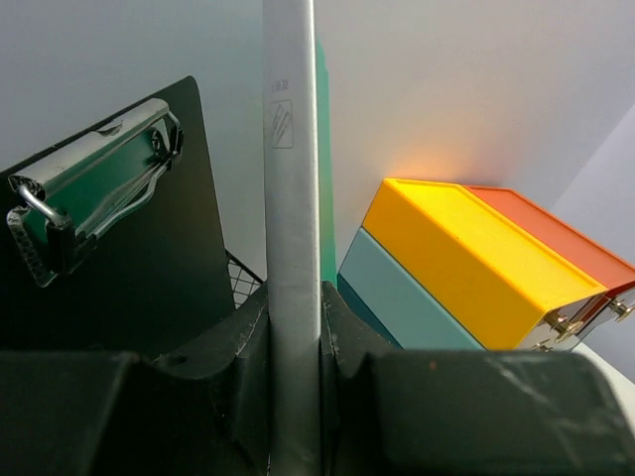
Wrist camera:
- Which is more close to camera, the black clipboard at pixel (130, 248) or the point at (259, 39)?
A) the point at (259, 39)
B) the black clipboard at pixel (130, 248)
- B
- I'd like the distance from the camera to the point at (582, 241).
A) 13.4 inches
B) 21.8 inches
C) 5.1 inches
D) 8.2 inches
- B
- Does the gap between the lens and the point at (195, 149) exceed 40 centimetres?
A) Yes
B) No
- B
